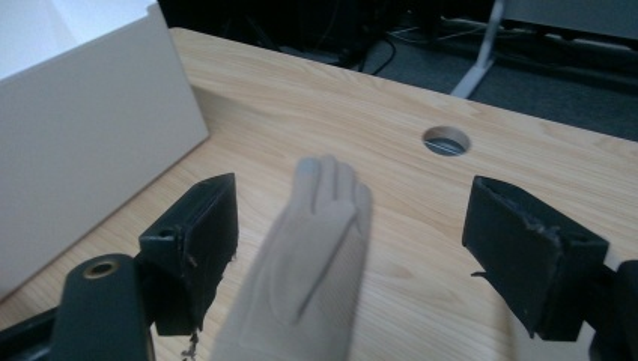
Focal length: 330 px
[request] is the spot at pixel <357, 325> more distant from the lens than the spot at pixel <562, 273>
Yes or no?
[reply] yes
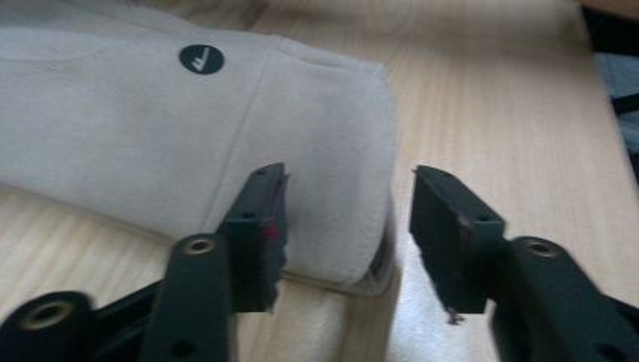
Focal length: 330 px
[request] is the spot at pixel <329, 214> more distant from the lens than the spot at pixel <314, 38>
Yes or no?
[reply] no
